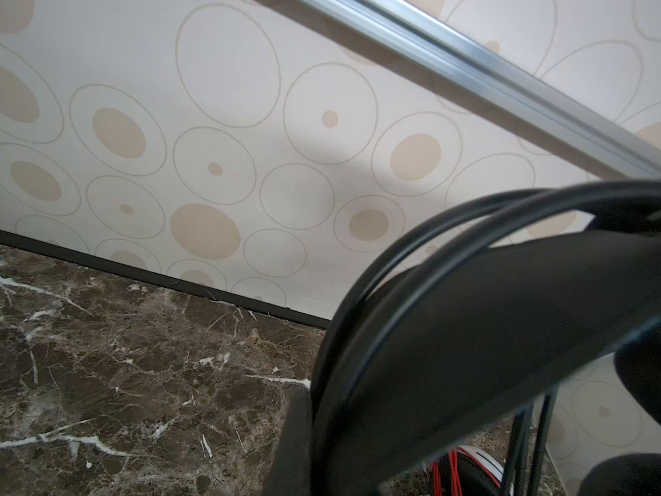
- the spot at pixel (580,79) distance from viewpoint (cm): 27.9
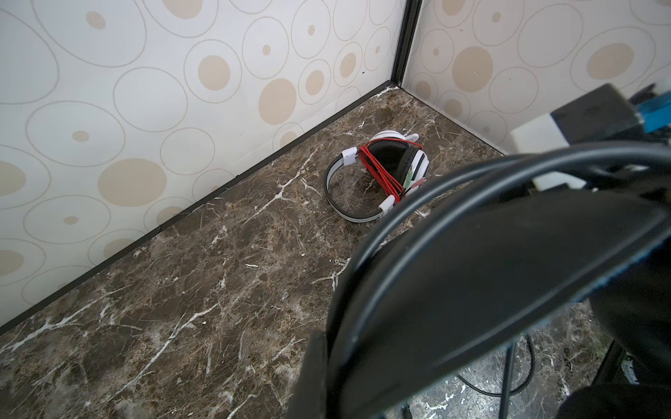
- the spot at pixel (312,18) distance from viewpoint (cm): 48.2
